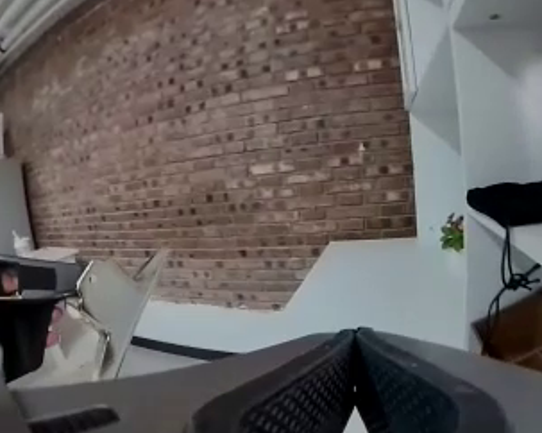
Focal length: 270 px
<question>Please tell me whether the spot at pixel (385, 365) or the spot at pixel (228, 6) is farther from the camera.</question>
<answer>the spot at pixel (228, 6)</answer>
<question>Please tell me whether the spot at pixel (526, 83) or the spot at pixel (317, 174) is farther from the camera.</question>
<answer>the spot at pixel (317, 174)</answer>
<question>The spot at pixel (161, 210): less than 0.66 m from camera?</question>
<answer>no</answer>
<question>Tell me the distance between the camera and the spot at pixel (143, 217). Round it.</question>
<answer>approximately 1.65 m</answer>
